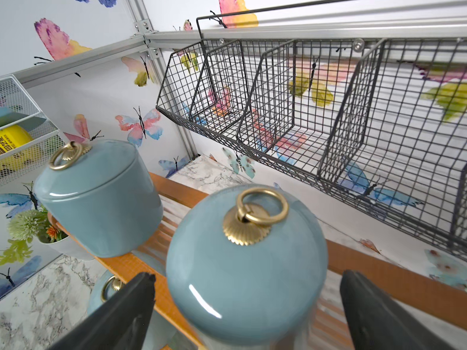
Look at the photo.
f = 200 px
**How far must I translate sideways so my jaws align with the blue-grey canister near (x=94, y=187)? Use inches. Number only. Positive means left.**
4.3

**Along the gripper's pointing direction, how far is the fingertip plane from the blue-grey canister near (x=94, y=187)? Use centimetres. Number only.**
6.0

